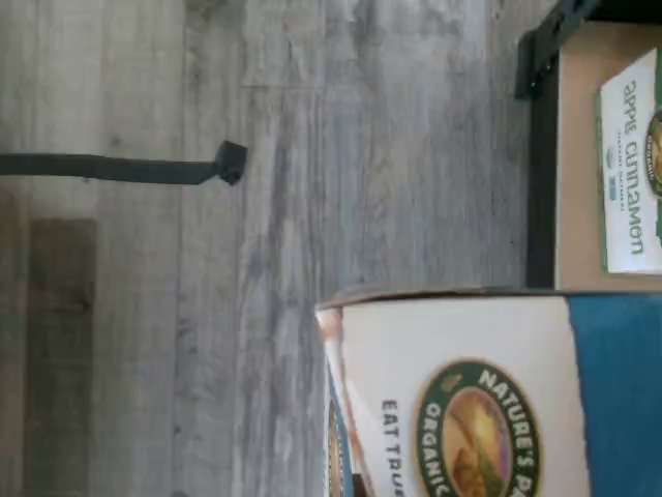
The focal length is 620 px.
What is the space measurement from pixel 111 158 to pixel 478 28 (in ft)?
1.046

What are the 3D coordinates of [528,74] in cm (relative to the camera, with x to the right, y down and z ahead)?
(14.5, -14.3, 48.3)

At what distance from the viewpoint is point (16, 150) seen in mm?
514

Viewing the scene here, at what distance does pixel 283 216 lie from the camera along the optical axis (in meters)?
0.506

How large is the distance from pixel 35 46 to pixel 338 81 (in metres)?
0.252

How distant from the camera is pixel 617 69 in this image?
42.7cm

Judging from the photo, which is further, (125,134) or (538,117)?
(125,134)

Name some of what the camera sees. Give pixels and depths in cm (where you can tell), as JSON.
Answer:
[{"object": "black cable", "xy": [124, 167]}, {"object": "green-and-white carton", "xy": [631, 165], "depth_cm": 37.5}]

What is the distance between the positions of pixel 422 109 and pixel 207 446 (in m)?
0.321

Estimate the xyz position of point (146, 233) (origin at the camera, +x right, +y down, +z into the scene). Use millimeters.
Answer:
(-157, -21, 507)

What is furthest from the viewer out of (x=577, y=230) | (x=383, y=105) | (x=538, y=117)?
(x=383, y=105)

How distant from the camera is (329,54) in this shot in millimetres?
514

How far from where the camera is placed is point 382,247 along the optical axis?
503mm

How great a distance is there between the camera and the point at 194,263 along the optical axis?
0.504 m

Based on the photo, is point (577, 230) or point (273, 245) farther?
point (273, 245)

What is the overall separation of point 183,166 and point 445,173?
0.700 feet

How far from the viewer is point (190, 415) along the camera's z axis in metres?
0.497

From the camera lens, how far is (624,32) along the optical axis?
1.409ft
